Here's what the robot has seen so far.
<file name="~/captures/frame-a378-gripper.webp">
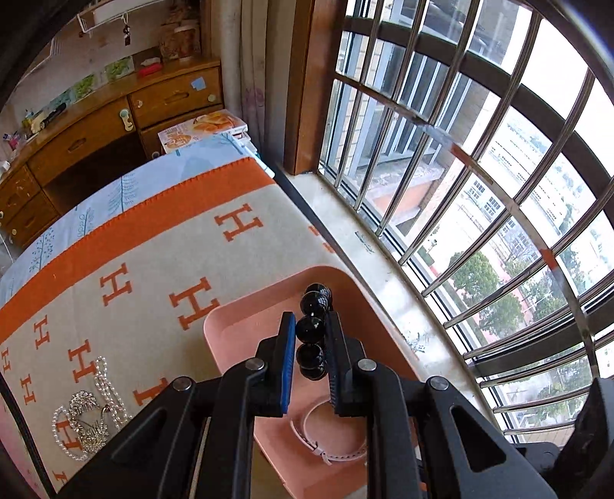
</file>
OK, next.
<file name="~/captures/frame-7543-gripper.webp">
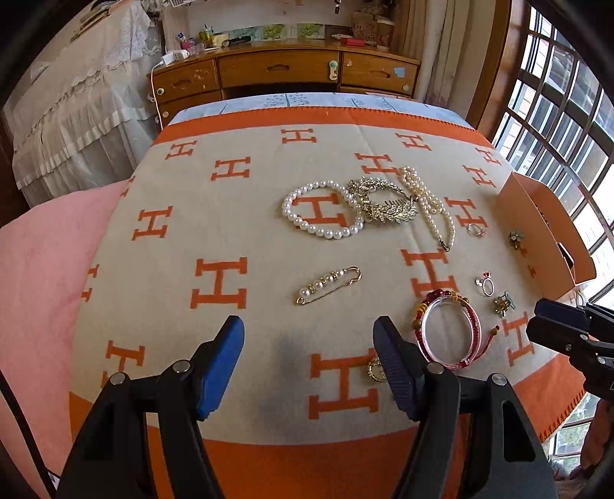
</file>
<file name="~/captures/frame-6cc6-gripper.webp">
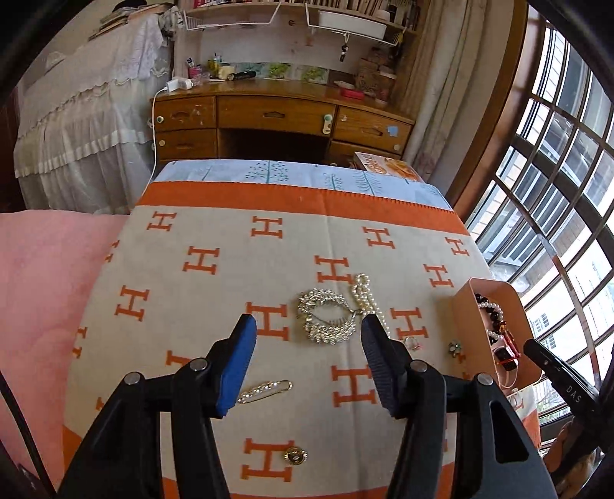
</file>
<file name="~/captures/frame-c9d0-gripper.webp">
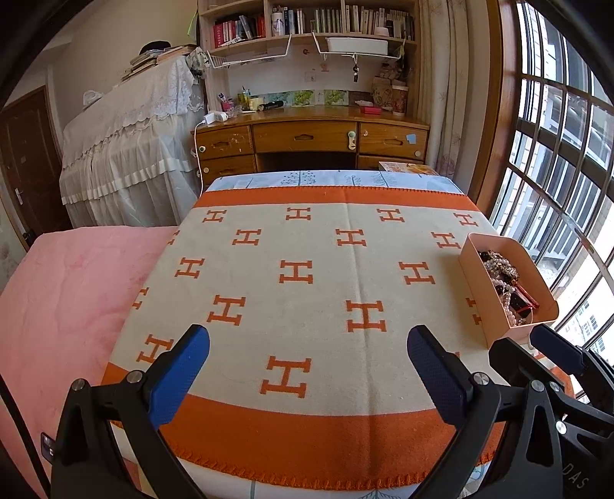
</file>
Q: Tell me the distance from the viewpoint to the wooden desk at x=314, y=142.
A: 100.5 cm
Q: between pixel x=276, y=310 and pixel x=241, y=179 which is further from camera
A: Pixel x=241, y=179
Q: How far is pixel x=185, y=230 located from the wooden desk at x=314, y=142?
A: 80.8 cm
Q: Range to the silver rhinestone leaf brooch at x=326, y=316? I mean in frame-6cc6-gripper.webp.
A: 26.4 cm
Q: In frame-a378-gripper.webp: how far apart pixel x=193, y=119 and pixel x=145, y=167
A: 40.9 cm
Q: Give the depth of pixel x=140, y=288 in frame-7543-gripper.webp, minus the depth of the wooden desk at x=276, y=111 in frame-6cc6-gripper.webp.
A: -65.0 cm
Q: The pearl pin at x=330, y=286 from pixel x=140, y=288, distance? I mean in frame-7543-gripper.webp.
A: 16.5 cm
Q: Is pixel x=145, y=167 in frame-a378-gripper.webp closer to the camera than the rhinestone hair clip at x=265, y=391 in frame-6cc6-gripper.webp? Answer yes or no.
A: No
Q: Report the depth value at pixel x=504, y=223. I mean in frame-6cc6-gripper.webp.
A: 100.9 cm
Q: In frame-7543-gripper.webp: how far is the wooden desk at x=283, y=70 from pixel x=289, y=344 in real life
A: 100.2 cm
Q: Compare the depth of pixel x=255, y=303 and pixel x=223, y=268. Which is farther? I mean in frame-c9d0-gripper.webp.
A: Pixel x=223, y=268
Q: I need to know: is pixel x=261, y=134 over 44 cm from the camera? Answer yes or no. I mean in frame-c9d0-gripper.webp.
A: Yes
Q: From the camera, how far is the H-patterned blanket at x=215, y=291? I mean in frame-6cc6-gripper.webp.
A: 26.3 cm
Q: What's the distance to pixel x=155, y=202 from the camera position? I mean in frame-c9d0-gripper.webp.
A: 118.9 cm
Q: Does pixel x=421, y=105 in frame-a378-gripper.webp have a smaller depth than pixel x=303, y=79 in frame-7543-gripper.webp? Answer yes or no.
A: Yes
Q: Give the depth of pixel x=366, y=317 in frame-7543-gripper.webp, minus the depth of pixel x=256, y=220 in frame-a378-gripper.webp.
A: -11.3 cm
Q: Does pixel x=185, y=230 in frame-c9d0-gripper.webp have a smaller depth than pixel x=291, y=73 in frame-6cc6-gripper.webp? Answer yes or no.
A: Yes
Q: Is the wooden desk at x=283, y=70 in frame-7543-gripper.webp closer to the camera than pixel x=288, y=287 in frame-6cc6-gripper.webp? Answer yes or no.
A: No
